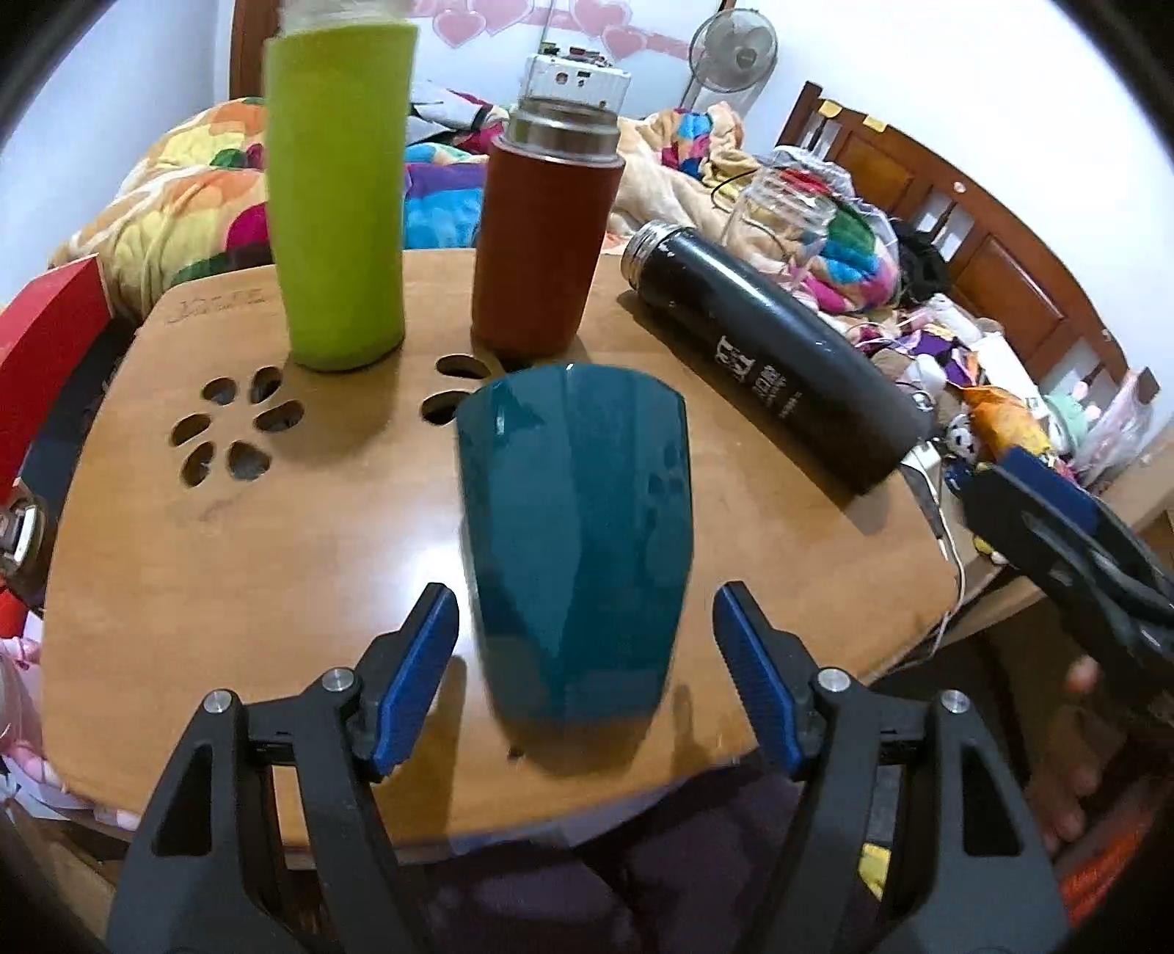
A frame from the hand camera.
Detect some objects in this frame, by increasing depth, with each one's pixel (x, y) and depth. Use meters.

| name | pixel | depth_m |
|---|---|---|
| red thermos bottle | [555, 172] | 0.150 |
| black bottle | [860, 425] | 0.207 |
| clear plastic jar | [778, 226] | 0.246 |
| clear plastic bag | [836, 177] | 0.660 |
| colorful blanket | [684, 167] | 0.790 |

